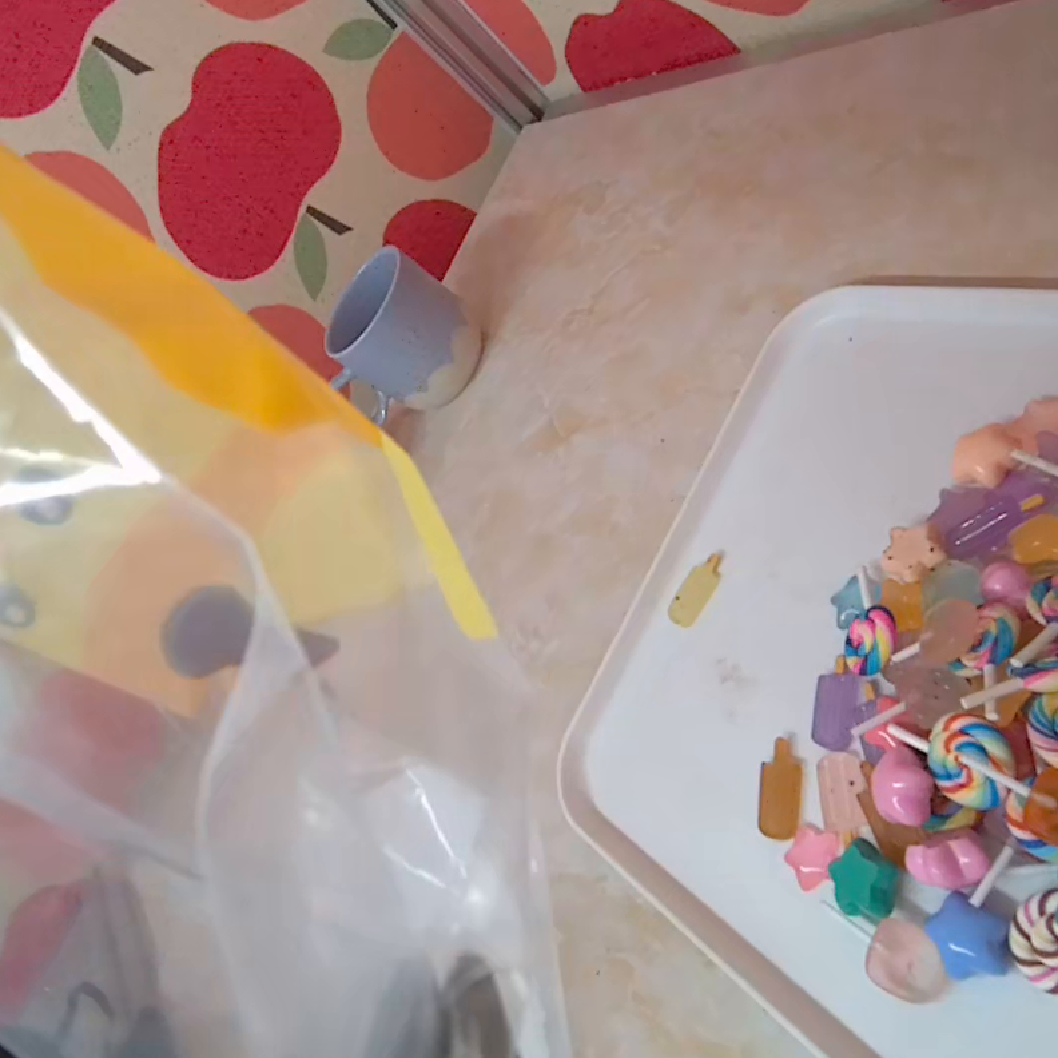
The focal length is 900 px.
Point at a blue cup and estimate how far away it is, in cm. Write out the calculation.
Position in the image: (402, 338)
Edges: (342, 298), (459, 389)
Apparent span = √((459 - 342)² + (389 - 298)²) = 148 px
Physical span ≈ 11.4 cm
Depth = focal length · physical span / apparent span = 900 · 11.4 / 148 = 69.3 cm
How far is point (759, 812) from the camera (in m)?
0.356
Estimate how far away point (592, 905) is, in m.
0.399
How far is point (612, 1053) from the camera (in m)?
0.362
